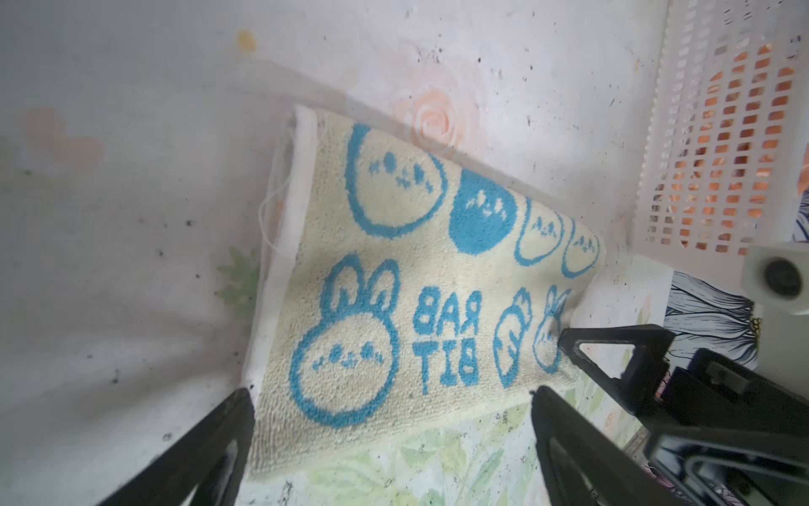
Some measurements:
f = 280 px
Q: To find the white basket located at (729, 129) in a copy of this photo rotated 180 degrees, should you look on the right or left?
A: left
Q: Should a rope on the white basket located at (729, 129) be pulled rightwards to centre it in the frame?
A: no
